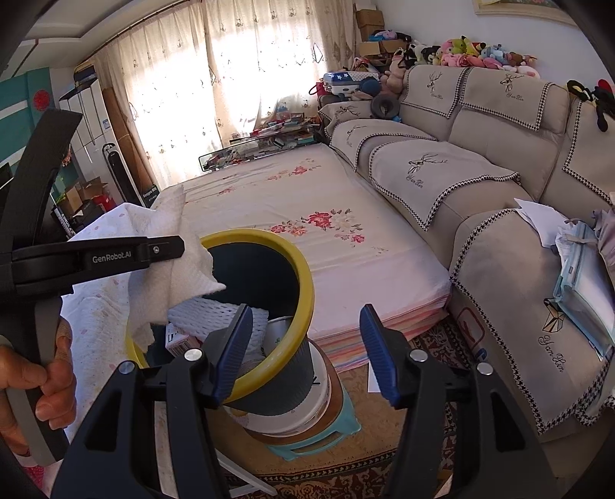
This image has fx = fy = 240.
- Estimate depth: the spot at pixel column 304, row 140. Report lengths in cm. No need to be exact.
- 216 centimetres
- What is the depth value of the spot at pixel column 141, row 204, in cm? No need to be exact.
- 204 centimetres
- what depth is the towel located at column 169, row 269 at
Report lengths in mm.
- 139 millimetres
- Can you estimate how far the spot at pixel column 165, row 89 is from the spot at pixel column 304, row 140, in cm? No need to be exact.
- 171 centimetres
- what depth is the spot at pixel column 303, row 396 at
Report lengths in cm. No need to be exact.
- 33 centimetres
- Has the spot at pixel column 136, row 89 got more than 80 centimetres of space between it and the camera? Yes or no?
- Yes
